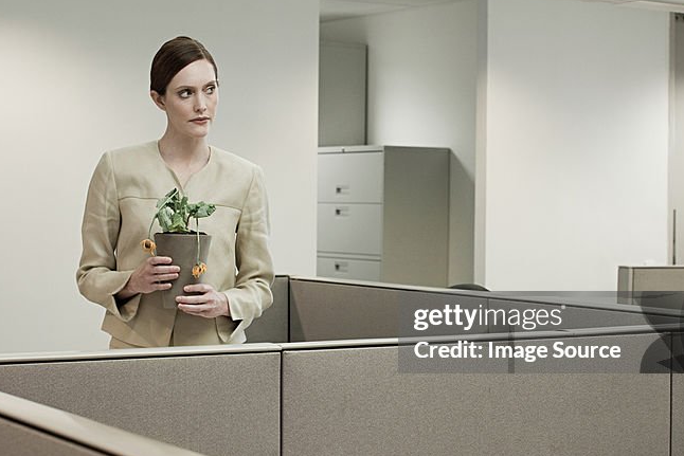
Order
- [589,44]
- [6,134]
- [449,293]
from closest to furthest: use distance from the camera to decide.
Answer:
[449,293] → [6,134] → [589,44]

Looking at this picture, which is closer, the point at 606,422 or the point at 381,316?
the point at 606,422

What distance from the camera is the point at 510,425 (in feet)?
7.23

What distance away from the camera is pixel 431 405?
2.12m

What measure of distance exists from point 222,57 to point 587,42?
8.27 ft

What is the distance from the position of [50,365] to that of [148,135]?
4330 mm

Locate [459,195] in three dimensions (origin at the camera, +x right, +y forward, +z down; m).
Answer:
(0.77, 7.98, -0.22)

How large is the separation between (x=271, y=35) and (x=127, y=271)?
13.1 feet

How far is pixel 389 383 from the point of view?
2.08m

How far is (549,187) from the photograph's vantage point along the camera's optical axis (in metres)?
7.35

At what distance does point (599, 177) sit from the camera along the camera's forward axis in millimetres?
7565

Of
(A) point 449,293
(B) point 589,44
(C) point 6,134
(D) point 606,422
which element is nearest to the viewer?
(D) point 606,422

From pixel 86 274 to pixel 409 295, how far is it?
132cm

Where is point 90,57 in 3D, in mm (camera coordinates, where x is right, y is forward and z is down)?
(-1236, 5901, -838)

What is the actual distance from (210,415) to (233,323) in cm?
61

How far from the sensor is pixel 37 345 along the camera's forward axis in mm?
5800

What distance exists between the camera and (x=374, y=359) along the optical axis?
81.2 inches

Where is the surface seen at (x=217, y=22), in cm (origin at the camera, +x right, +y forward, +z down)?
(-64, 622, -106)

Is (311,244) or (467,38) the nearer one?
(311,244)

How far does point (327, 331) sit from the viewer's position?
3.95 m

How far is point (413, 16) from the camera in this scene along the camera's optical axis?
8431 millimetres

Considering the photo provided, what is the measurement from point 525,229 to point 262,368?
5430mm

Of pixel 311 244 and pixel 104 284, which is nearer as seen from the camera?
pixel 104 284
